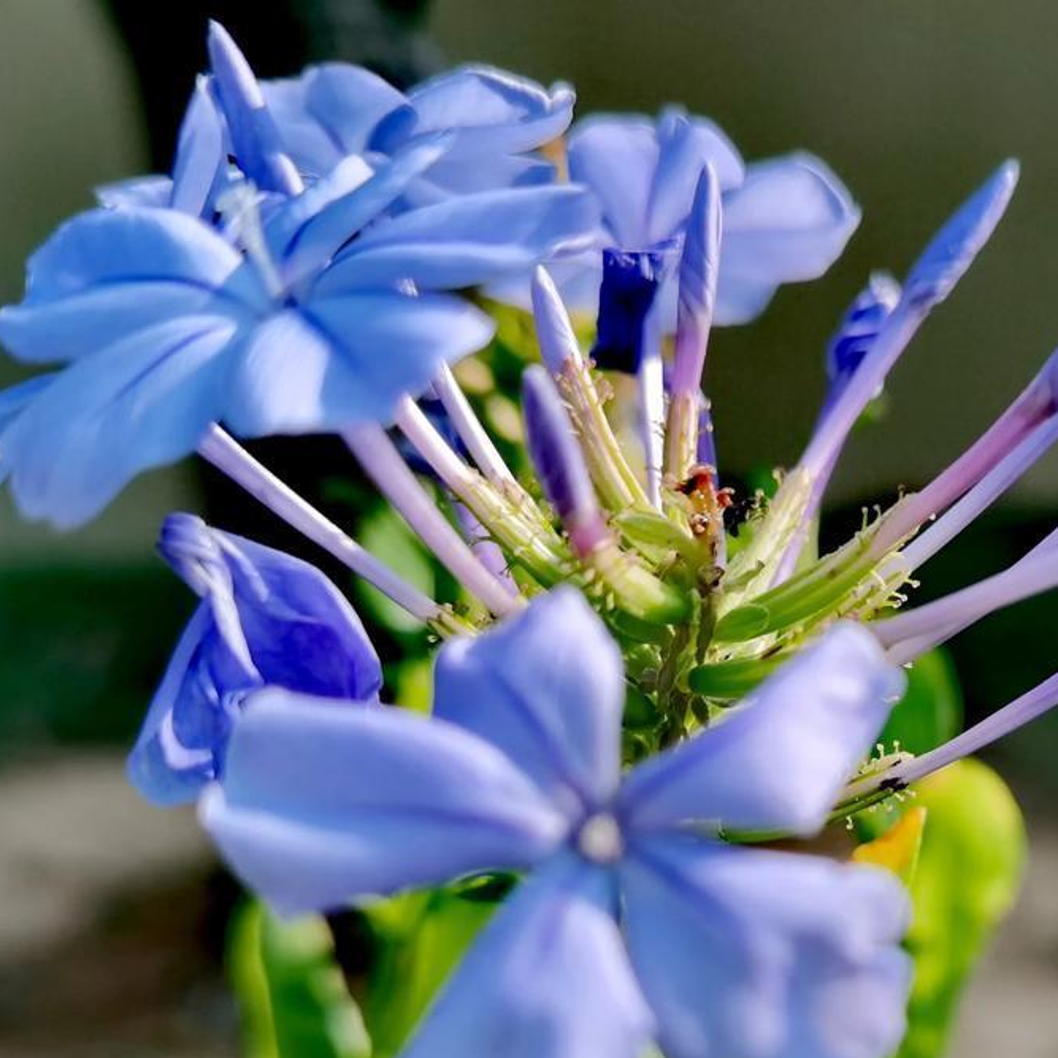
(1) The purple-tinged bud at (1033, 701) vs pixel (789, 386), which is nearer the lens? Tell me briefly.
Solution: The purple-tinged bud at (1033, 701) is closer to the camera.
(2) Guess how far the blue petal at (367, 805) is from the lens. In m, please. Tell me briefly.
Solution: About 0.083 m.
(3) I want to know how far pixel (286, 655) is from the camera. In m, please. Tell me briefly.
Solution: Maybe 0.096 m.
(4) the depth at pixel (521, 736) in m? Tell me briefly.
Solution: I'd estimate 0.084 m.
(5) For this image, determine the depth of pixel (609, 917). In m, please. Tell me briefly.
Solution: Depth: 0.084 m.
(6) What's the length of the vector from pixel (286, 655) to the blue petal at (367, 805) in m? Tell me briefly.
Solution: Somewhere around 0.015 m.
